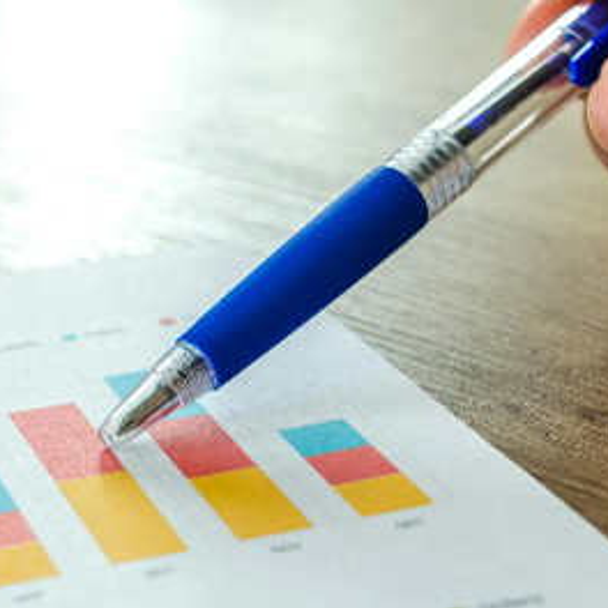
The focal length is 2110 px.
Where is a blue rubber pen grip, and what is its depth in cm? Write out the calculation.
Position in the image: (309, 272)
Edge pixels: (206, 358), (418, 187)
Size in the image = sqrt((418 - 206)**2 + (358 - 187)**2) = 272 px
Actual size ~ 3.6 cm
Distance from the camera = focal length * actual size / size in the image = 2110 * 3.6 / 272 = 27.9 cm
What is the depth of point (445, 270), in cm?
32.8
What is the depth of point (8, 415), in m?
0.278
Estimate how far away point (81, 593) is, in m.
0.240
